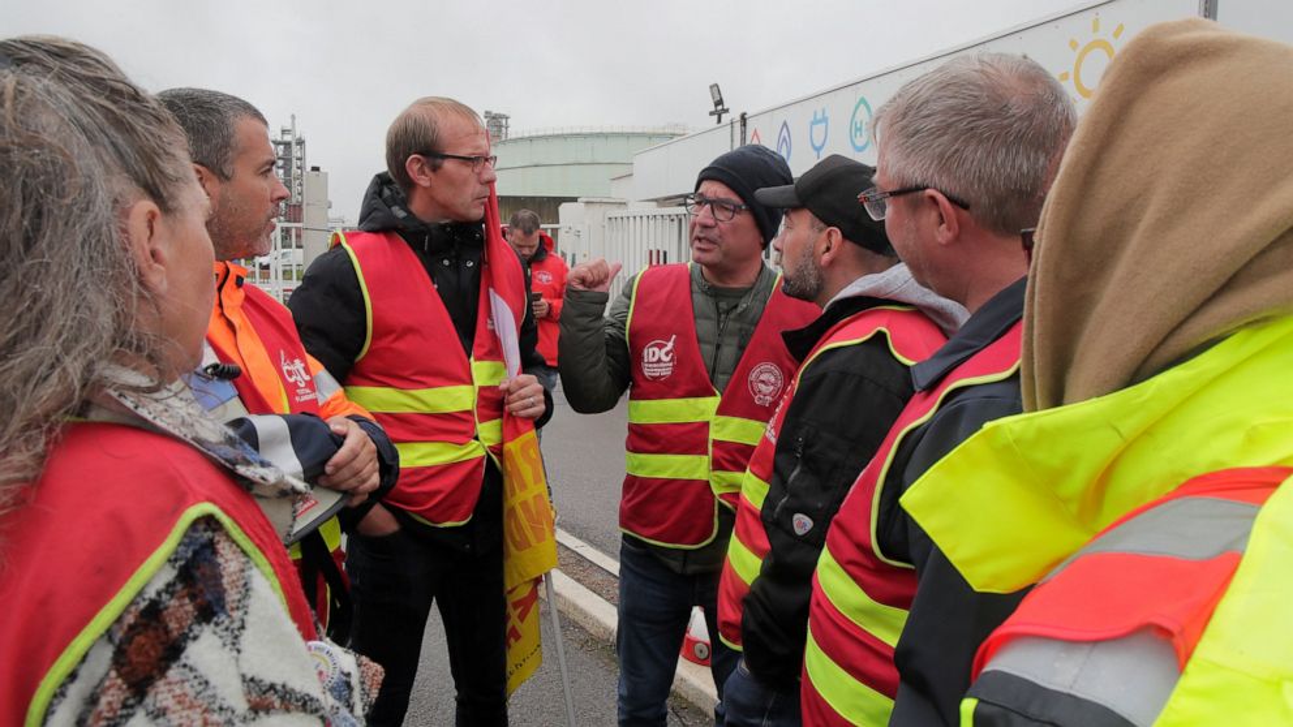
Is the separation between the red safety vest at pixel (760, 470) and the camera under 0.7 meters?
No
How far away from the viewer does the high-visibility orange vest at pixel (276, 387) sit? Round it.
Roughly 1.5 meters.
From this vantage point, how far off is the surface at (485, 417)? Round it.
2.0 meters.
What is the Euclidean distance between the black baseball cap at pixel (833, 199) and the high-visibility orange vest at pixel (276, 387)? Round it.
0.9 meters or so.
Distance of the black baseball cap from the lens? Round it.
Approximately 1.7 meters.
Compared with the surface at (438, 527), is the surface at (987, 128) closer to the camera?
Yes
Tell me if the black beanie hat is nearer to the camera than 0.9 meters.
No
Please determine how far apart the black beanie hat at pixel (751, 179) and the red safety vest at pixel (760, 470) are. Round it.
Roughly 0.7 meters in a straight line.
